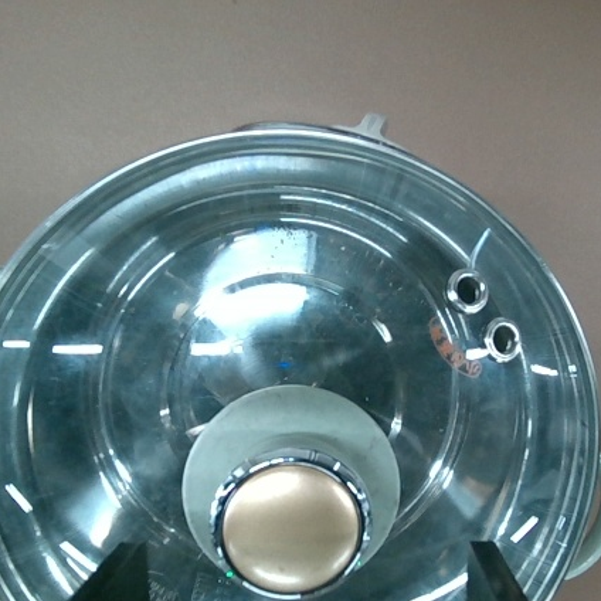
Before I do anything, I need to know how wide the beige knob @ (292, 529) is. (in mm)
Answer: It measures about 38 mm.
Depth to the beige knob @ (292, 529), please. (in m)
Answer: The beige knob @ (292, 529) sits about 0.151 m away.
